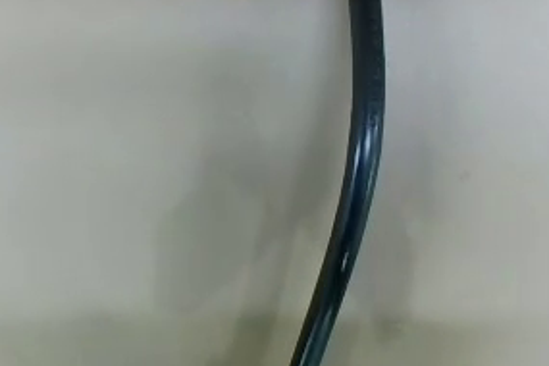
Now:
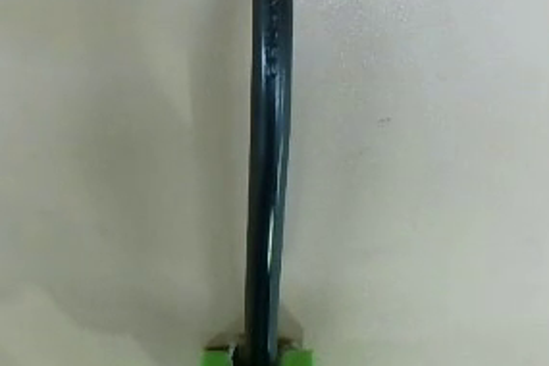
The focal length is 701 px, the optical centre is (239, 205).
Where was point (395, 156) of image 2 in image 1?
[477, 203]
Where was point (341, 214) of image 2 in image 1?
[436, 259]
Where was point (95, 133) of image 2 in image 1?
[219, 207]
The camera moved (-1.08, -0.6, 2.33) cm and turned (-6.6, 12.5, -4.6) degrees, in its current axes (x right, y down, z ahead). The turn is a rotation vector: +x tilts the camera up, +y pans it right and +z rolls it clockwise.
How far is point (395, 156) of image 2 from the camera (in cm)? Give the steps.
Match in image 1: (477, 203)
Lens distortion: too large to triangulate
Depth ≈ 13.8 cm
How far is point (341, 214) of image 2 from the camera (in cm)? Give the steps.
Match in image 1: (436, 259)
Lens distortion: too large to triangulate
Depth ≈ 14.3 cm
